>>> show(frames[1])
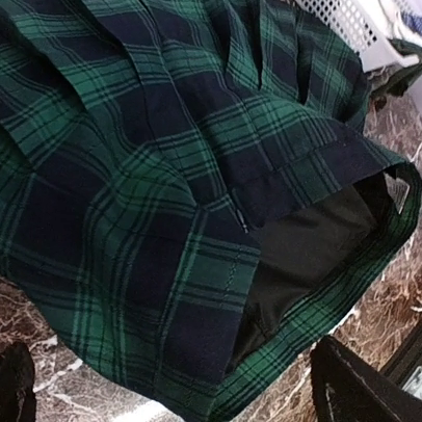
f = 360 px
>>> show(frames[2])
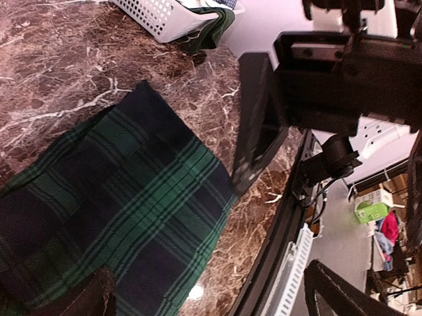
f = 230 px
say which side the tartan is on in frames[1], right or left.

left

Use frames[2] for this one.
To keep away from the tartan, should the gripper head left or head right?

right

